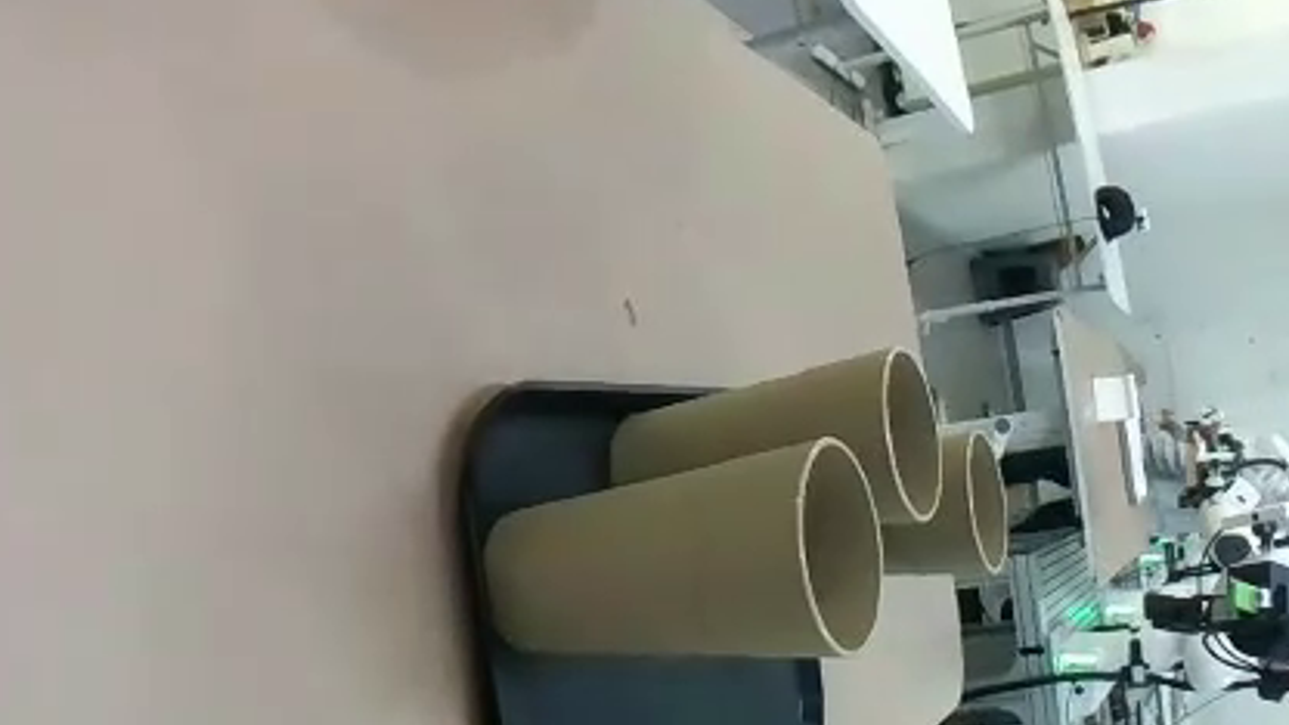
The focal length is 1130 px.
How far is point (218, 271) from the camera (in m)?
0.368
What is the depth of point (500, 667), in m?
0.480
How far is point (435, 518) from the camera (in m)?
0.463
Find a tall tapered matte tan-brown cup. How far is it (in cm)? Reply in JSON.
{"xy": [748, 553], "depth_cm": 41.1}
